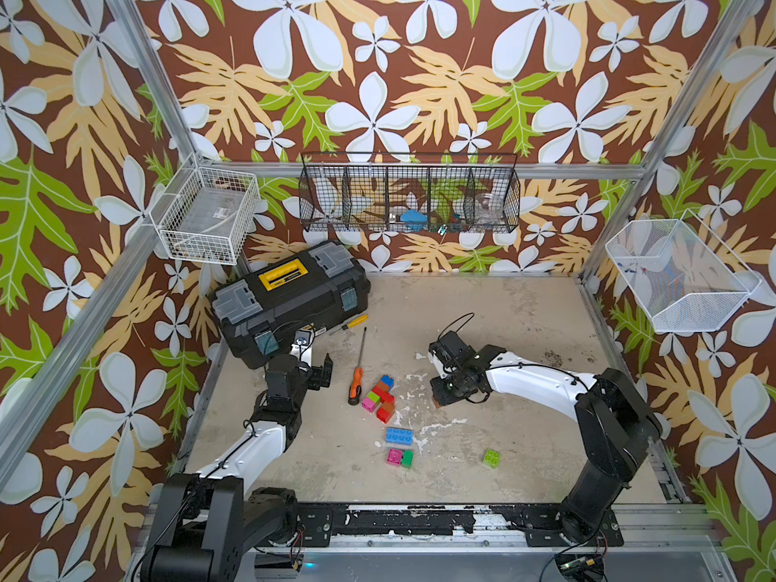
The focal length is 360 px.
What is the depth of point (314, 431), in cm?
89.1
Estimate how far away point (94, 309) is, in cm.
60.8
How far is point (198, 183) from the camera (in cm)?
92.2
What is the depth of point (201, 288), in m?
1.003
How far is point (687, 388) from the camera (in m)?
0.831
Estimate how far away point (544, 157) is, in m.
0.937
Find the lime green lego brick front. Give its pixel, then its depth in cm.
(492, 459), 83.7 cm
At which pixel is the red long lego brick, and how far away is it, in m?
(384, 396), 0.923 m
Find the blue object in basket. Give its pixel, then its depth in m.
(414, 220), 0.962 m
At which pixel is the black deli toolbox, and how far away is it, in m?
(270, 310), 0.903 m
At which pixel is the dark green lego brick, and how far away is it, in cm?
(408, 455), 84.0 cm
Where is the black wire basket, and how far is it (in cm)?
(411, 193), 101.8 cm
